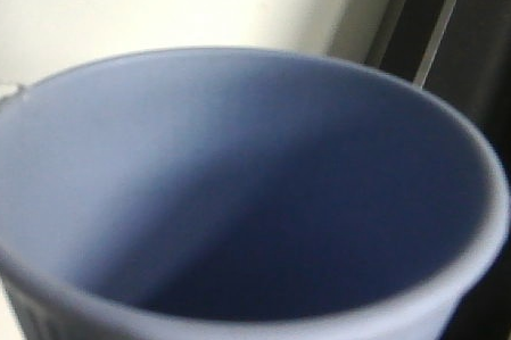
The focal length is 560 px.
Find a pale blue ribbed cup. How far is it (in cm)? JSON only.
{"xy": [236, 239], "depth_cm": 14.8}
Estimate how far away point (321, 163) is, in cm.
13.3
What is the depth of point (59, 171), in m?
0.11
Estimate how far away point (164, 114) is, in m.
0.13
